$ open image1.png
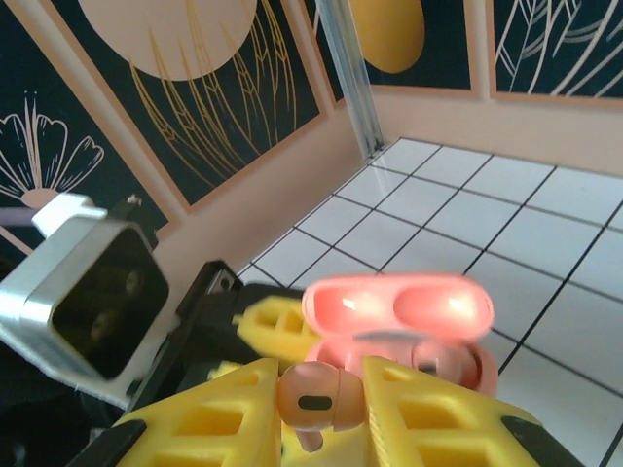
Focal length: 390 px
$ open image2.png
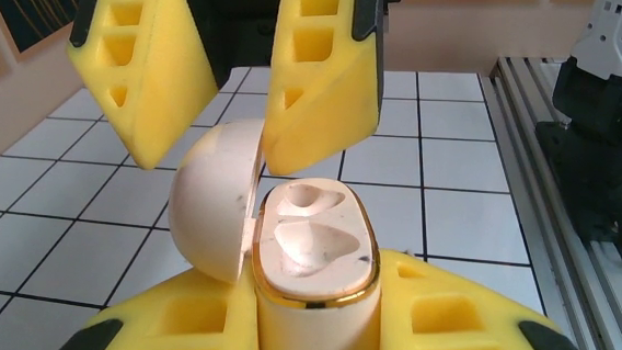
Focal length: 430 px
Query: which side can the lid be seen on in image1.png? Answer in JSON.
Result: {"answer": "right"}
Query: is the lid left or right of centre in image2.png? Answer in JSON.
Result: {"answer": "left"}
